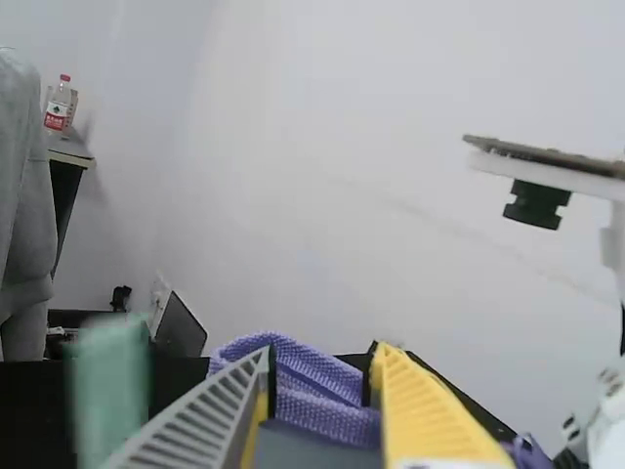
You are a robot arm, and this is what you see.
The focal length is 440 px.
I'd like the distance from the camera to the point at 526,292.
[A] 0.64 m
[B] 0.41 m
A
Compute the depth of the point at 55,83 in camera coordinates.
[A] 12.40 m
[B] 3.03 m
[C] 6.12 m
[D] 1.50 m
D
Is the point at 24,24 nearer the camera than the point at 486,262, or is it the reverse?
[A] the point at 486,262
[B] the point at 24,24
A
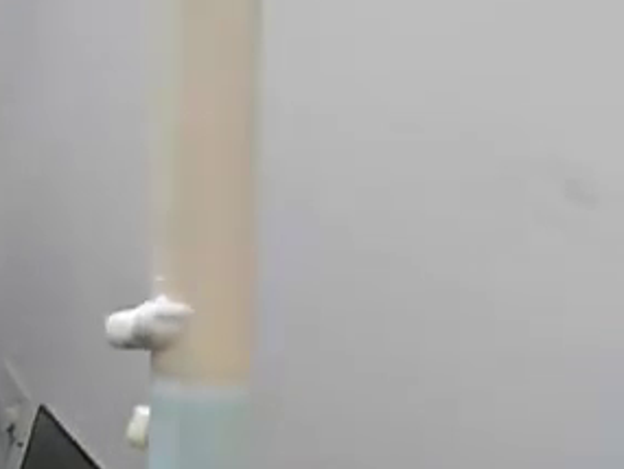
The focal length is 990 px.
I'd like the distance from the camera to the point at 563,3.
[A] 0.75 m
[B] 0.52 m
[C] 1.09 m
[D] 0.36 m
A
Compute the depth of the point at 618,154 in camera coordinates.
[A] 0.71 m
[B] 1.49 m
A
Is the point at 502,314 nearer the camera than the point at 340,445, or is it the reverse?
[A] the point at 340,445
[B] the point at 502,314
B
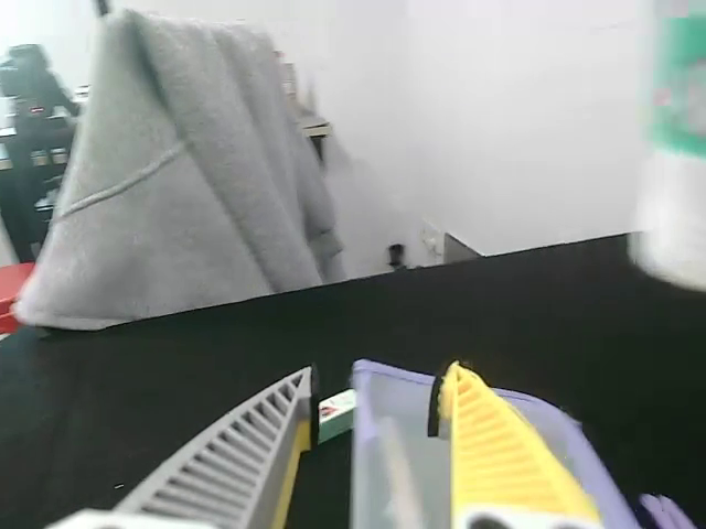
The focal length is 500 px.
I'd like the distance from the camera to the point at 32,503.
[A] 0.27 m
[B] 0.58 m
A
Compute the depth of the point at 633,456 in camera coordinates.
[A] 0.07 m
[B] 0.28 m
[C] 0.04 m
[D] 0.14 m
B
